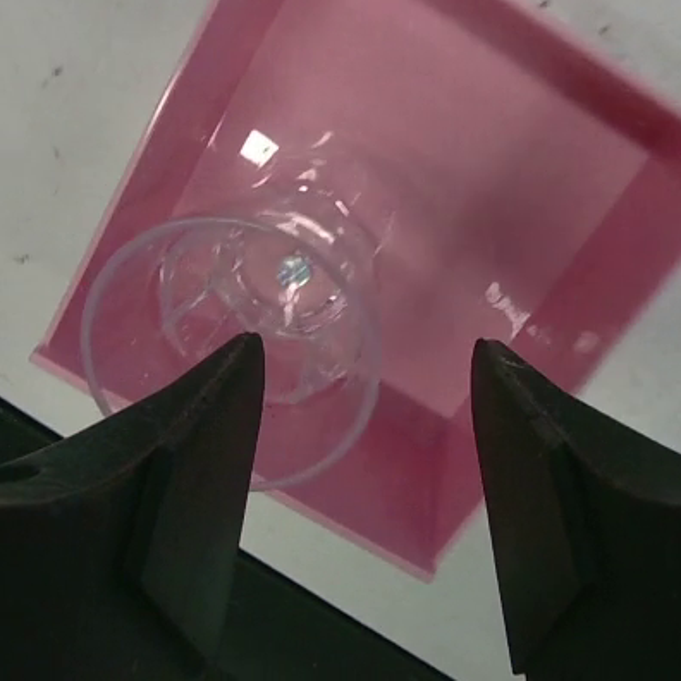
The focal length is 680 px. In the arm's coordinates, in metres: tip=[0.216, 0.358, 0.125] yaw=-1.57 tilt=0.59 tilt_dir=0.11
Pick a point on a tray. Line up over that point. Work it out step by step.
Tray: at (468, 114)
Going straight down, the gripper lands at: (391, 227)
Offset right in the picture ≈ 0.027 m
Offset up in the picture ≈ 0.044 m
Picture right, in the arm's axes = (cos(yaw), sin(yaw)) = (cos(-1.57), sin(-1.57)) = (0.001, -1.000)
Picture up, in the arm's axes = (-sin(yaw), cos(yaw)) = (1.000, 0.001)
Move = offset right * picture right + offset up * picture up = 0.027 * (0.001, -1.000) + 0.044 * (1.000, 0.001) = (0.044, -0.027) m
Target = tip + move = (0.216, 0.358) + (0.044, -0.027) = (0.260, 0.331) m
Length of the move = sqrt(0.044^2 + (-0.027)^2) = 0.052 m
Lined up before the move (within 0.02 m)? 0.052 >= 0.02, so no
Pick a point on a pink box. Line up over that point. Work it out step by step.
Pink box: at (520, 148)
Going straight down, the gripper lands at: (391, 227)
Offset right in the picture ≈ 0.047 m
Offset up in the picture ≈ 0.032 m
Picture right, in the arm's axes = (cos(yaw), sin(yaw)) = (cos(-1.57), sin(-1.57)) = (0.001, -1.000)
Picture up, in the arm's axes = (-sin(yaw), cos(yaw)) = (1.000, 0.001)
Move = offset right * picture right + offset up * picture up = 0.047 * (0.001, -1.000) + 0.032 * (1.000, 0.001) = (0.032, -0.047) m
Target = tip + move = (0.216, 0.358) + (0.032, -0.047) = (0.248, 0.311) m
Length of the move = sqrt(0.032^2 + (-0.047)^2) = 0.057 m
Lined up before the move (within 0.02 m)? 0.057 >= 0.02, so no
